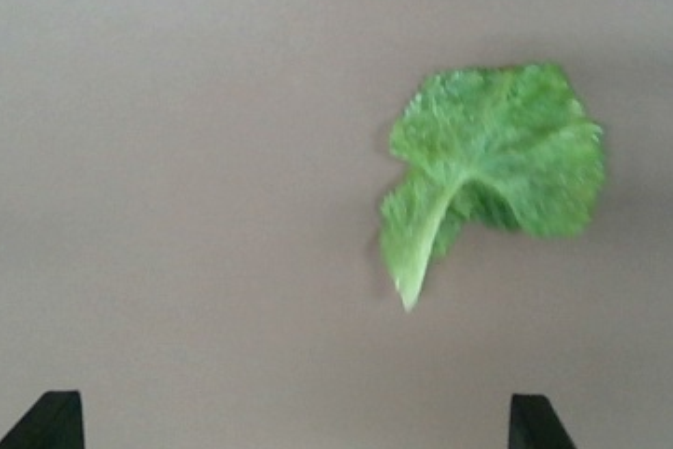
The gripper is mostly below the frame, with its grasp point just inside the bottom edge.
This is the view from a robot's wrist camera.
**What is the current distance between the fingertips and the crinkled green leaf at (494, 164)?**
approx. 12.0 inches

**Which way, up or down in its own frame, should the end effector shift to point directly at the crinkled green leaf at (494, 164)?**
up

